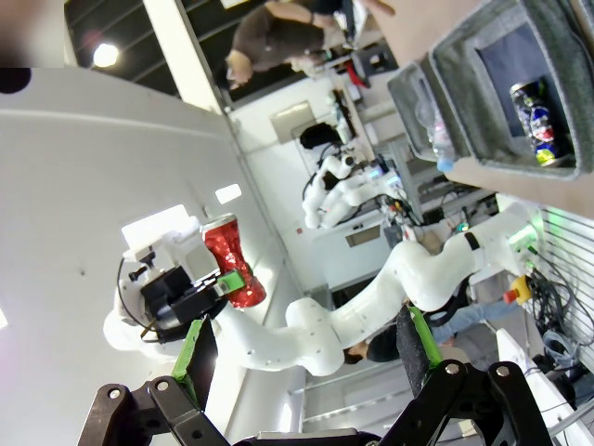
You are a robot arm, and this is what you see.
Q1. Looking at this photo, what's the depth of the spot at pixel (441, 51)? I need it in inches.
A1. 18.7 in

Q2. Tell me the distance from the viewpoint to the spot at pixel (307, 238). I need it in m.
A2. 6.359 m

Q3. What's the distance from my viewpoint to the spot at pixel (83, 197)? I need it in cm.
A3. 203.7 cm

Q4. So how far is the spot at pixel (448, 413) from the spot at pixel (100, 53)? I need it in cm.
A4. 537.7 cm

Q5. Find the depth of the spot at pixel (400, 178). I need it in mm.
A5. 2204 mm

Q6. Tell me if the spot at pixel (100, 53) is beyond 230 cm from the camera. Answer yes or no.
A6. yes

